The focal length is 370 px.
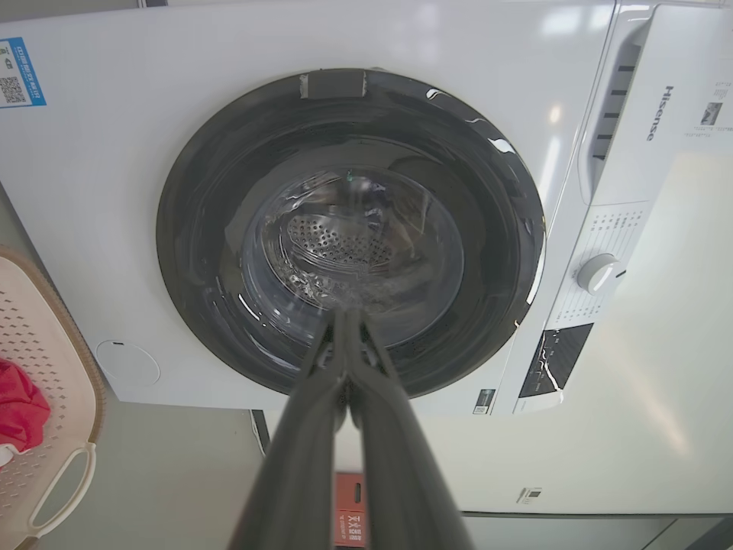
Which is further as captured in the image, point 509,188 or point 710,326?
point 710,326

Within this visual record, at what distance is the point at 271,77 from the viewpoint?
1.385 feet

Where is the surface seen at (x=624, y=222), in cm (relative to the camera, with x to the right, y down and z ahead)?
(36.8, -7.5, 55.1)

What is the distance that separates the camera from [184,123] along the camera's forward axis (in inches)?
17.60

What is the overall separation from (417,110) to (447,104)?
0.035 m

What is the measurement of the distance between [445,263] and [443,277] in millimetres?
24

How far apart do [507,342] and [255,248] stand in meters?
0.435

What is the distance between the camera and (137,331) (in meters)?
0.614

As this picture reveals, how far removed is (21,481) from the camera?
1.357 feet

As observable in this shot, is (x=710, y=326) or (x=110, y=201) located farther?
(x=710, y=326)

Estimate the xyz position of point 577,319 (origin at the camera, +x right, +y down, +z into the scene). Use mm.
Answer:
(351, 75, 636)

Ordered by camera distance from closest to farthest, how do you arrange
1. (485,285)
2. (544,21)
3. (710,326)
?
1. (544,21)
2. (485,285)
3. (710,326)

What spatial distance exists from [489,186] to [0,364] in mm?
654

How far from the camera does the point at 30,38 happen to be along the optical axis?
0.411 metres

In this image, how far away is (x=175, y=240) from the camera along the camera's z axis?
48.9 cm

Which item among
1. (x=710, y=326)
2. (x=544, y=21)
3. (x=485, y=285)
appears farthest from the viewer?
(x=710, y=326)

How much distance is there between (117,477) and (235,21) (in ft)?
2.983

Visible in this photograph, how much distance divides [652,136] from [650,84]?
66mm

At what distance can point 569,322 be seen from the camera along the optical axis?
0.637m

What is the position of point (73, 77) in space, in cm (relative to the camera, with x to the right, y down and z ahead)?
(-34.2, -23.2, 42.8)

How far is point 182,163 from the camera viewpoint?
0.443 m

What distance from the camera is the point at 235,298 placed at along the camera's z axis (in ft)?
1.864

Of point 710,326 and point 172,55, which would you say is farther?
point 710,326
